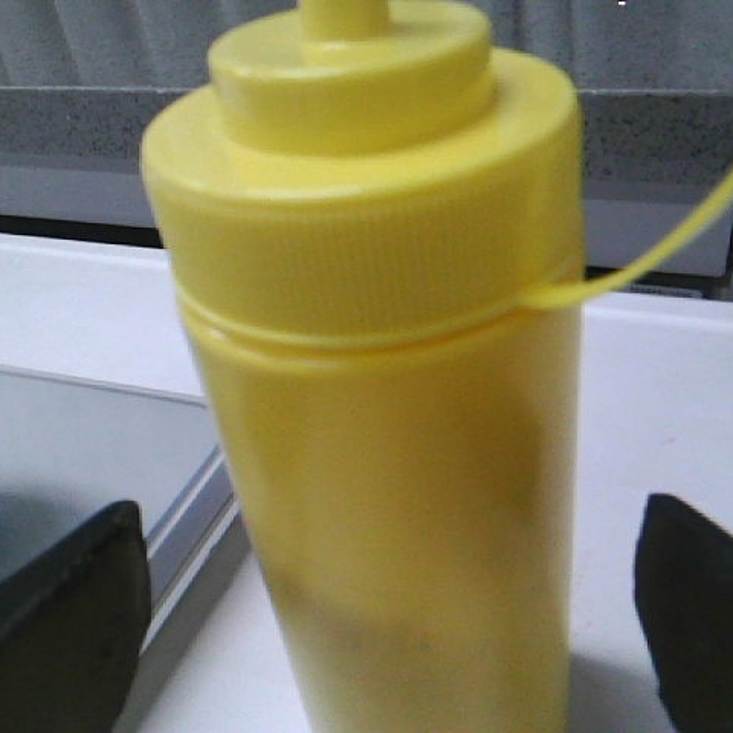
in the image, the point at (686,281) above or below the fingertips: above
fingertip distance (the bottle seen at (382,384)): 1.3 in
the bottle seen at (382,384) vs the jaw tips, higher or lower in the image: higher
